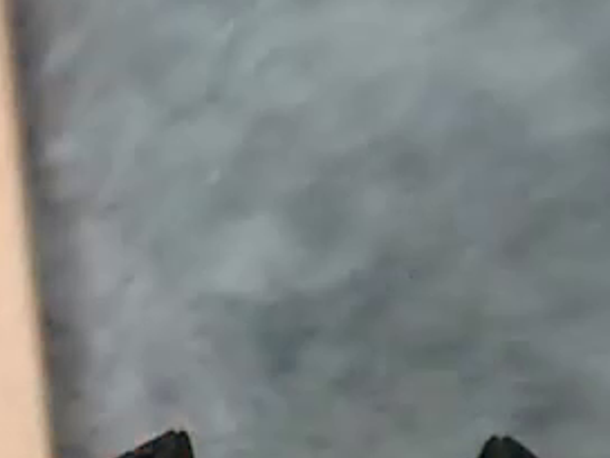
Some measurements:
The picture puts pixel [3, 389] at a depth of 129 millimetres.
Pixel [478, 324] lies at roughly 147 millimetres from the camera.
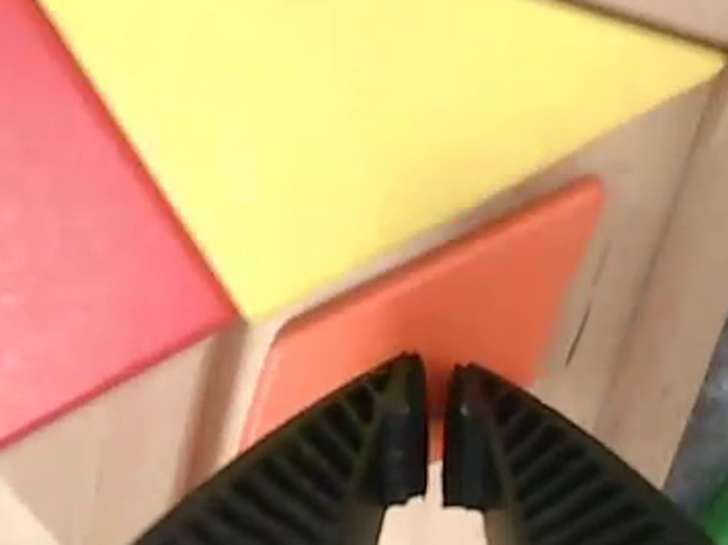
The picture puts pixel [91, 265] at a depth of 121 millimetres.
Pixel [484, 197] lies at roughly 117 millimetres from the camera.
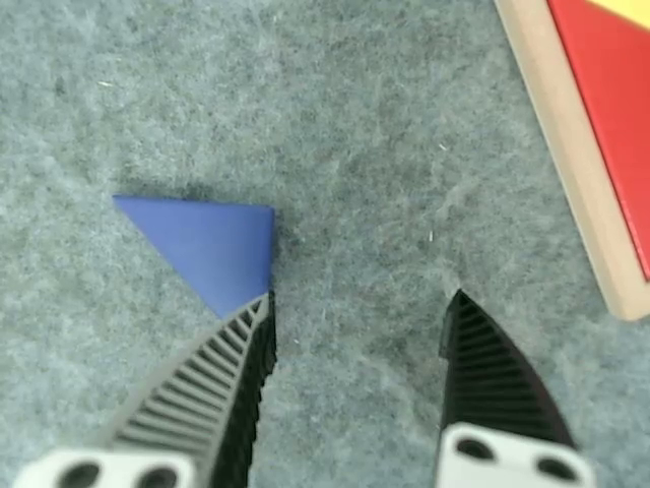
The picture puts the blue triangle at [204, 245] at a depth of 137 millimetres.
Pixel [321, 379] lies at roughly 153 millimetres from the camera.
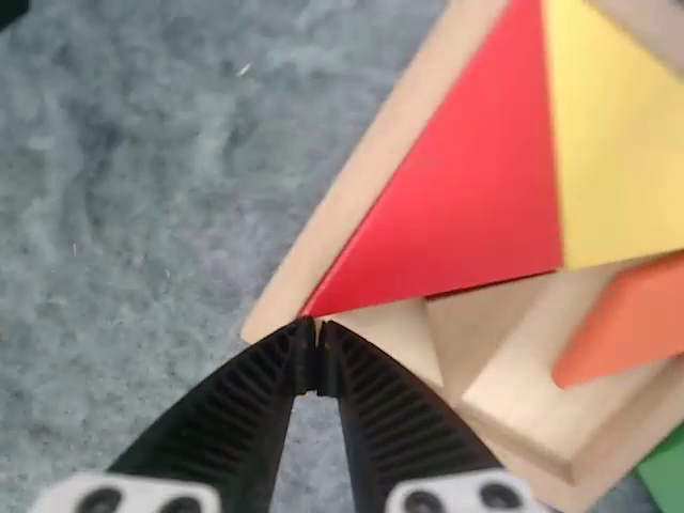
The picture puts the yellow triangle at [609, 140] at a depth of 112 millimetres.
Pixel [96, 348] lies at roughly 137 millimetres from the camera.
